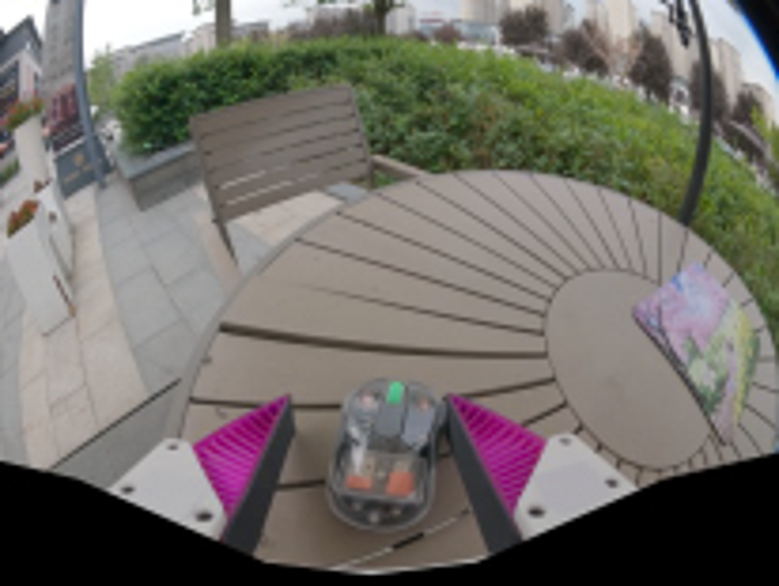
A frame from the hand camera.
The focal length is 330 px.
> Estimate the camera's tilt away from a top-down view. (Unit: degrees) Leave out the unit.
48
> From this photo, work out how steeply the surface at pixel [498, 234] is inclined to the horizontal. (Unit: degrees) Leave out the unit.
0
